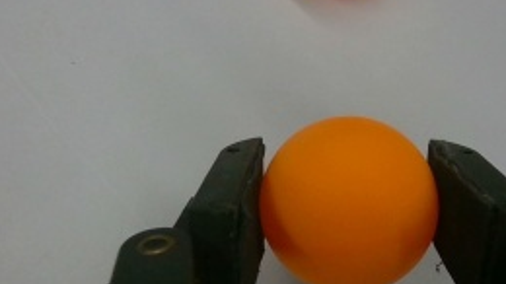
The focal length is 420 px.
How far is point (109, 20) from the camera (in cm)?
16.4
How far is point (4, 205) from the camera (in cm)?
13.0
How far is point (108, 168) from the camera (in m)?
0.139
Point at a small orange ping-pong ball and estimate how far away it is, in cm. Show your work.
Position in the image: (349, 191)
Edge pixels: (259, 205), (436, 205)
Span in the image = 436 - 259 = 177 px
Actual span ~ 3.5 cm
Depth = focal length * actual span / span in the image = 420 * 3.5 / 177 = 8.3 cm
